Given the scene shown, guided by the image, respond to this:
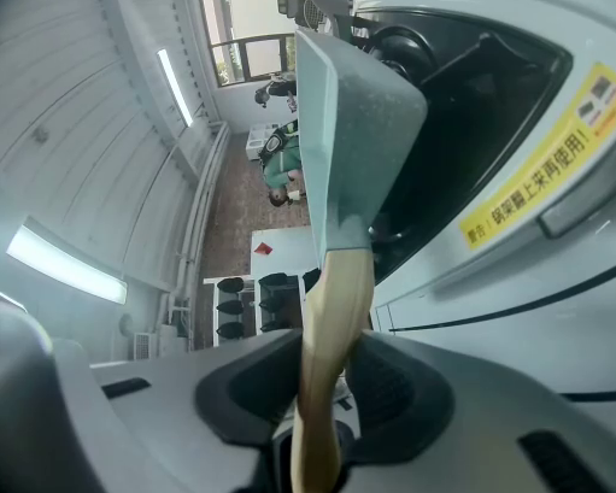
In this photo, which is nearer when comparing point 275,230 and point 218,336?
point 218,336

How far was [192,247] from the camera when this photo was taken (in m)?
2.204

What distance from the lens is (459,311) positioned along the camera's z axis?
0.141 meters

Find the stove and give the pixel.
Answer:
(518, 115)

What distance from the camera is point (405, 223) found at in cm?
11.1

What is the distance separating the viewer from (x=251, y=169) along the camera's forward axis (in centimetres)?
315.5

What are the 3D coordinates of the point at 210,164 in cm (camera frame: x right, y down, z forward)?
(-170.8, -139.5, 281.8)

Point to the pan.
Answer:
(350,103)

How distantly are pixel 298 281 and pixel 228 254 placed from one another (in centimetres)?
130.5

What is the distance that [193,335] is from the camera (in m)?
1.917

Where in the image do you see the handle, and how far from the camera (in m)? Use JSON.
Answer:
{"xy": [333, 357], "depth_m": 0.081}

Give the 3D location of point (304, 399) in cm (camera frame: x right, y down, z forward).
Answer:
(-0.4, 8.3, 8.3)

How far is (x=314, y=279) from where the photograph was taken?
62.66 inches

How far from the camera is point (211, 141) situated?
3.259m

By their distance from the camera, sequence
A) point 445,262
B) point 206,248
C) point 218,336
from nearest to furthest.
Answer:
point 445,262 < point 218,336 < point 206,248

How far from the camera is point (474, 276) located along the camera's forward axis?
0.405 feet

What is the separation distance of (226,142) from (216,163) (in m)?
0.825

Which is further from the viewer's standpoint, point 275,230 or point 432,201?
point 275,230

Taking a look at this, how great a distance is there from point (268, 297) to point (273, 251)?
1.475ft

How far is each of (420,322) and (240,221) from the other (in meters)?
2.769
